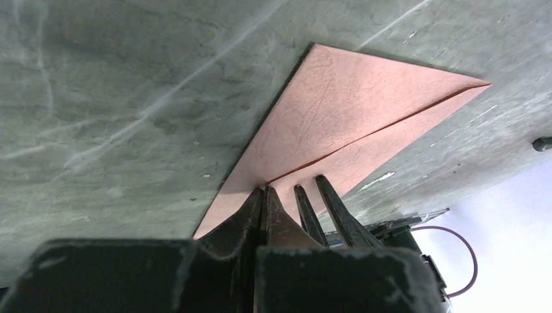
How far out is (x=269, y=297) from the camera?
30 millimetres

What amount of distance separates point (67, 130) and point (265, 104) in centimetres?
5.5

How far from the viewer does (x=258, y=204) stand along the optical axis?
0.11 metres

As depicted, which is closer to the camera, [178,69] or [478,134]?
[178,69]

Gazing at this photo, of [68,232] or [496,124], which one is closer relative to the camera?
[68,232]

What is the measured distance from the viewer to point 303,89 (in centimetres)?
9.0

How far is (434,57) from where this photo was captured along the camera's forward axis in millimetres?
101

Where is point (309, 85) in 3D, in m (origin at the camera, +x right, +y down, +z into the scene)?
(0.011, -0.023, 0.089)

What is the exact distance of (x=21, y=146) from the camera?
71 mm

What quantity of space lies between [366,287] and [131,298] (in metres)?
0.03

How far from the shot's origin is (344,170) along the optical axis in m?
0.17

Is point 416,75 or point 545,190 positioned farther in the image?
point 545,190

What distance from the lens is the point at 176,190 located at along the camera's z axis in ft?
0.40

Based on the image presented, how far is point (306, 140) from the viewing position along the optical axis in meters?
0.12

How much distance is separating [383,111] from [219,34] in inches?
3.28

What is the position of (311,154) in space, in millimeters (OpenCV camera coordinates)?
(17, -2, 134)

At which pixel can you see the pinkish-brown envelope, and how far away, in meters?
[338,111], 0.108 meters

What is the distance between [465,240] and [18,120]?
35.05 inches
